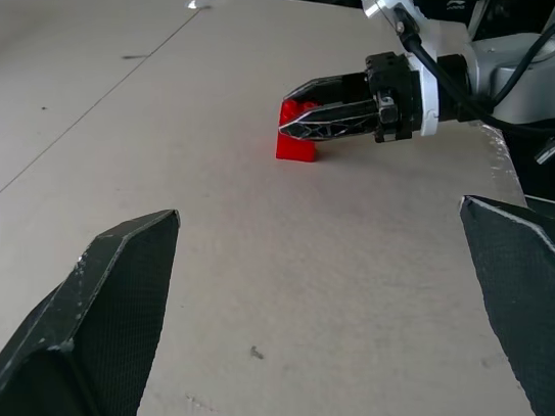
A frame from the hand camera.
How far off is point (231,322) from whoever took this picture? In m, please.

about 0.229 metres

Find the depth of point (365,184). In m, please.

about 0.319 metres

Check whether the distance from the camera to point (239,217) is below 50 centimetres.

yes

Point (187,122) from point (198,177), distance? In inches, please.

about 3.2 inches

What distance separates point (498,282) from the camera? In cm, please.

about 8.5 centimetres

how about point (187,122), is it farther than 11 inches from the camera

yes

